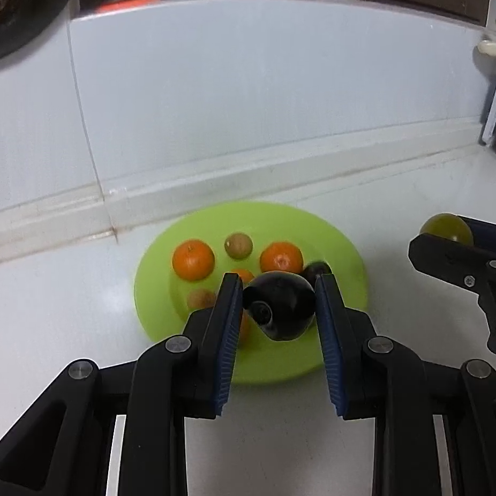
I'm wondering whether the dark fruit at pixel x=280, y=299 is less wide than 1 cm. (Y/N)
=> N.
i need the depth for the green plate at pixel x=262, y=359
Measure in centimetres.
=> 23.5
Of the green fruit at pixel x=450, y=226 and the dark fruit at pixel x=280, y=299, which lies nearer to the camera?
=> dark fruit
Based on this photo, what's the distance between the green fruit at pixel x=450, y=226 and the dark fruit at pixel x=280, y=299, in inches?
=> 3.7
